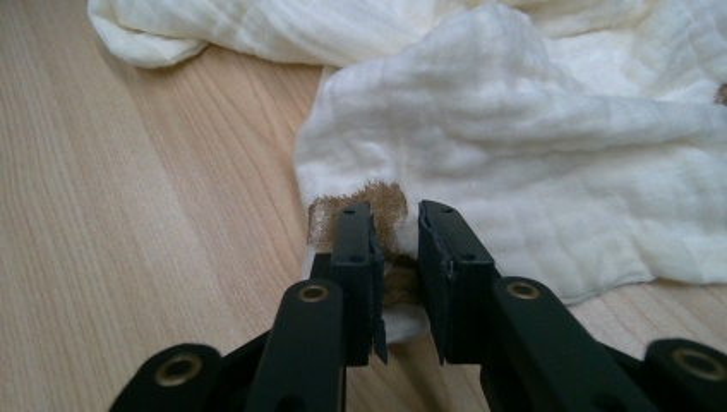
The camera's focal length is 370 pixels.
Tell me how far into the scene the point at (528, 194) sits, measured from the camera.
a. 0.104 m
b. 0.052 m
a

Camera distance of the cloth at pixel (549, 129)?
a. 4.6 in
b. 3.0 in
a

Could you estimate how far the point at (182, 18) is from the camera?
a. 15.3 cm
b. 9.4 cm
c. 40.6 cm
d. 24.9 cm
a

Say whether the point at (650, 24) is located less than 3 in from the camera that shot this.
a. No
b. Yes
a

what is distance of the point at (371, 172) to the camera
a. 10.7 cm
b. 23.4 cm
a

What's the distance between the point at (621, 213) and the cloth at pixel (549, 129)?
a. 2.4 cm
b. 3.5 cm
b

